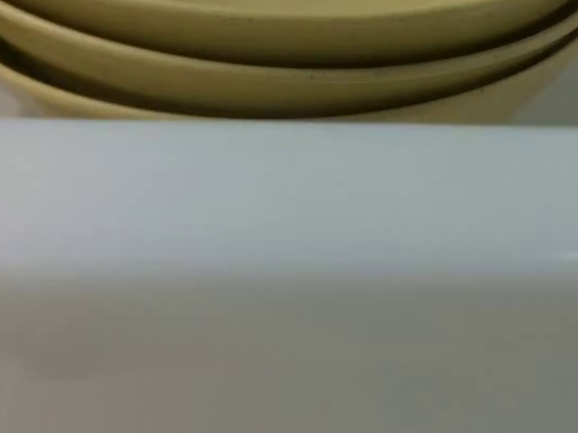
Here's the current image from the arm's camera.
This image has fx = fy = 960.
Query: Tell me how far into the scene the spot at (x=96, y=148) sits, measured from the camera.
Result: 5.3 inches
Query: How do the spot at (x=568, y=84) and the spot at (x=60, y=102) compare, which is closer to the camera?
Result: the spot at (x=60, y=102)
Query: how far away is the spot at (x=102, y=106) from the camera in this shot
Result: 10.3 inches
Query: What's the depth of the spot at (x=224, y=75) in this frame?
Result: 9.4 inches
